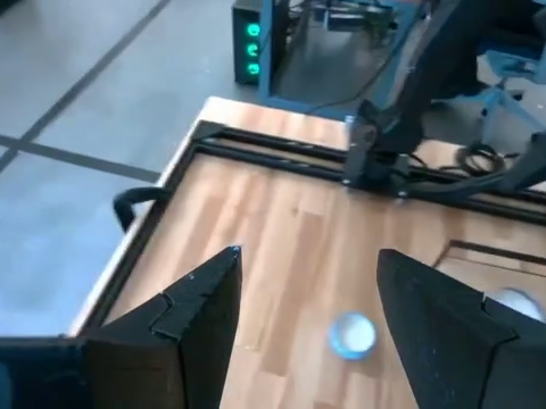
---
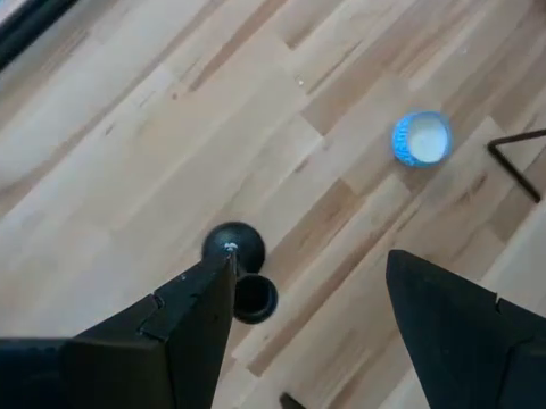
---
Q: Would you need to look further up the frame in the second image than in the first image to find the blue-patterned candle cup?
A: Yes.
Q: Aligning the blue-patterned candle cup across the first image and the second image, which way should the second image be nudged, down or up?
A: Down.
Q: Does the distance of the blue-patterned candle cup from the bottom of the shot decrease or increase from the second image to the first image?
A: Decrease.
